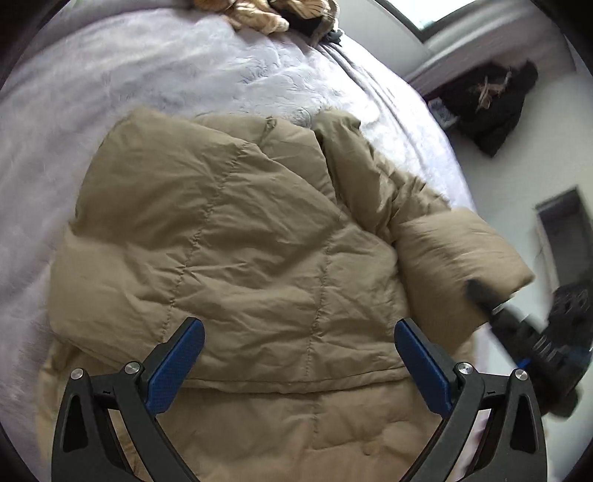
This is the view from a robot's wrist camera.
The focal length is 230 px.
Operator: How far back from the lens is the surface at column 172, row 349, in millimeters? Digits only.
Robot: 75
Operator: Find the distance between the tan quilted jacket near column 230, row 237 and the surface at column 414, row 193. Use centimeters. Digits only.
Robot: 22.6
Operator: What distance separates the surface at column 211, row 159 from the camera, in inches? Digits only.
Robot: 5.0
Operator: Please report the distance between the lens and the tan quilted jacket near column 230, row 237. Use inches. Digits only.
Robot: 5.2
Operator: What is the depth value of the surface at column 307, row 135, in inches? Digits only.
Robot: 7.4
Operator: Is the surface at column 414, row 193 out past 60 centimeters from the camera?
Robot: Nope.
